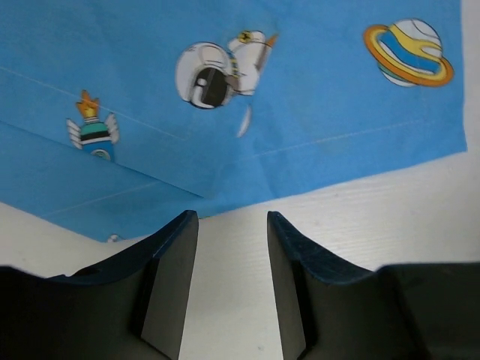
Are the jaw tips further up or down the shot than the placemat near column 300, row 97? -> In the shot, the jaw tips appear further down.
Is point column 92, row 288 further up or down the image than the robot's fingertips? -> In the image, point column 92, row 288 appears further down.
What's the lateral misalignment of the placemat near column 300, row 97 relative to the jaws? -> About 4.1 cm to the right, I think.
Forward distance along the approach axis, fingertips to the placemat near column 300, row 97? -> Still 6.8 cm.
